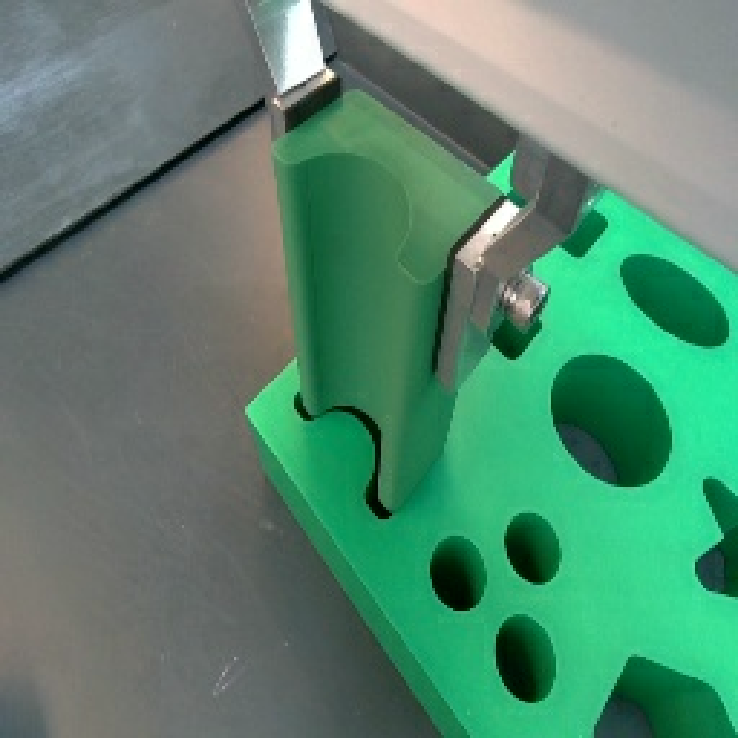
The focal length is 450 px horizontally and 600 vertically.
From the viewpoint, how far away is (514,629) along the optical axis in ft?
0.58

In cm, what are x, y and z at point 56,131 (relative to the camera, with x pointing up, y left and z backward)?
(12.9, 22.1, -32.3)

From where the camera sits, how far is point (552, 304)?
0.23m

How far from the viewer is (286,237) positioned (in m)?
0.15

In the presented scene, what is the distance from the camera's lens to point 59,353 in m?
0.28

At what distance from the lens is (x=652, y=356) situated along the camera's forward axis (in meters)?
0.22

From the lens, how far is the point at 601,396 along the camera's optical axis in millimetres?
234

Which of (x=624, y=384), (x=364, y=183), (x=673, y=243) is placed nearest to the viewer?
(x=364, y=183)

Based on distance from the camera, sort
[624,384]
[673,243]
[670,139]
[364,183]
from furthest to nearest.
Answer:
[673,243] > [624,384] > [364,183] > [670,139]

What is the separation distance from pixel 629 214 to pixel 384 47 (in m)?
0.25

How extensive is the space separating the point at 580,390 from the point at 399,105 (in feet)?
0.84

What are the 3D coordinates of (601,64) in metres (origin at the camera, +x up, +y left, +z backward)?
(0.032, -0.034, -0.062)

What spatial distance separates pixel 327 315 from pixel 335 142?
0.05 m

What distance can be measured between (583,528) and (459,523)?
50 mm

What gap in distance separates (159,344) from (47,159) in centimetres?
14.3

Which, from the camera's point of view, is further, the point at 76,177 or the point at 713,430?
the point at 76,177

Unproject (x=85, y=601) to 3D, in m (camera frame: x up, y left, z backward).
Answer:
(-0.086, 0.137, -0.221)

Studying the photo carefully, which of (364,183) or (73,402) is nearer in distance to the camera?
(364,183)

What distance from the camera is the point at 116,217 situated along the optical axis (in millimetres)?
339

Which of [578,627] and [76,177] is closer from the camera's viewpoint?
[578,627]

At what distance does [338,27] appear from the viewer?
0.42 metres

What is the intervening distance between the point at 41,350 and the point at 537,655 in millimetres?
311

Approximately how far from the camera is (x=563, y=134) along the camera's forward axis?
0.07 meters
